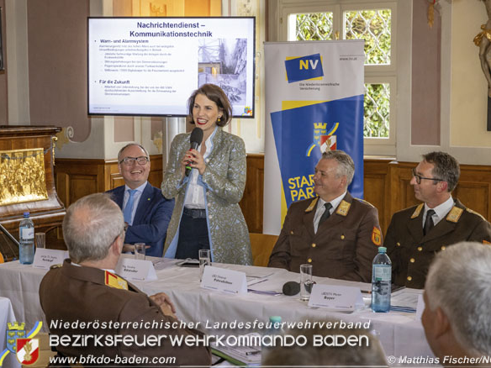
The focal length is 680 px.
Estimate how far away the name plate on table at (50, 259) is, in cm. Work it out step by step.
Endpoints: (34, 253), (68, 257)
Real size ≈ 17.3 cm
Size in the image = √((68 - 34)² + (257 - 253)²) = 34 px
Distance = focal length · real size / size in the image = 680 · 17.3 / 34 = 346.0 cm
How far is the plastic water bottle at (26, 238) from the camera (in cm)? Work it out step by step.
Endpoints: (26, 212), (26, 264)
Real size ≈ 28.0 cm
Size in the image = 264 - 212 = 52 px
Distance = focal length · real size / size in the image = 680 · 28.0 / 52 = 366.2 cm
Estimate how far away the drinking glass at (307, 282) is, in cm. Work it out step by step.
Endpoints: (306, 264), (306, 301)
Real size ≈ 15.1 cm
Size in the image = 301 - 264 = 37 px
Distance = focal length · real size / size in the image = 680 · 15.1 / 37 = 277.5 cm
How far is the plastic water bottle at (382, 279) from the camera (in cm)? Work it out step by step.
Endpoints: (382, 246), (380, 312)
Real size ≈ 25.6 cm
Size in the image = √((382 - 380)² + (312 - 246)²) = 66 px
Distance = focal length · real size / size in the image = 680 · 25.6 / 66 = 263.8 cm
